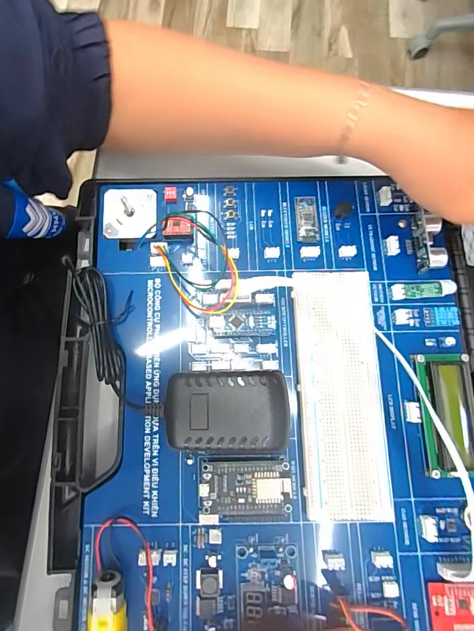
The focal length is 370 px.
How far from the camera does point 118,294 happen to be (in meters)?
0.28

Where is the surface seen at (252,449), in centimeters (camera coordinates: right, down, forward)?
(0.7, 8.0, 23.3)

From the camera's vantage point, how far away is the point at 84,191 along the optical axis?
0.28 meters

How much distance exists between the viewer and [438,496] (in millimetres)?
269

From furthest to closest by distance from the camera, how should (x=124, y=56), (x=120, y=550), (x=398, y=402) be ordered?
(x=398, y=402) > (x=120, y=550) > (x=124, y=56)

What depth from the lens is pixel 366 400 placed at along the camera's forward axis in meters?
0.27

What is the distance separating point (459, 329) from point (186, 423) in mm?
205

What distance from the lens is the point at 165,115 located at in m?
0.25

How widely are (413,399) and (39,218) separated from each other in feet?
0.99

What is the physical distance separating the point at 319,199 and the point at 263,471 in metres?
0.20

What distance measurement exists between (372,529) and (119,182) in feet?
1.02

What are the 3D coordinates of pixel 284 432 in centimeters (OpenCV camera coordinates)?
(2.7, 7.0, 23.4)

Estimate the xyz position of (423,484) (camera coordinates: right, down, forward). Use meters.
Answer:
(0.122, 0.112, 0.269)

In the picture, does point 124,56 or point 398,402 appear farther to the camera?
point 398,402

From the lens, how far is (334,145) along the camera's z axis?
24.4 centimetres

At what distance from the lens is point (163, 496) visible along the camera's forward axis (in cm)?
25.5

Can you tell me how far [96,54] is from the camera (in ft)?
0.73

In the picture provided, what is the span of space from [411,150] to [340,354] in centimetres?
13.6

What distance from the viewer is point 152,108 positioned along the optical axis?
247 mm

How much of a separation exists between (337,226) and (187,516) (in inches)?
9.29

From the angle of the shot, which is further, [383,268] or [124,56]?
[383,268]

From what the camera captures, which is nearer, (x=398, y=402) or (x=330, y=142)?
(x=330, y=142)

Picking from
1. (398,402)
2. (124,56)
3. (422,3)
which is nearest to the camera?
(124,56)
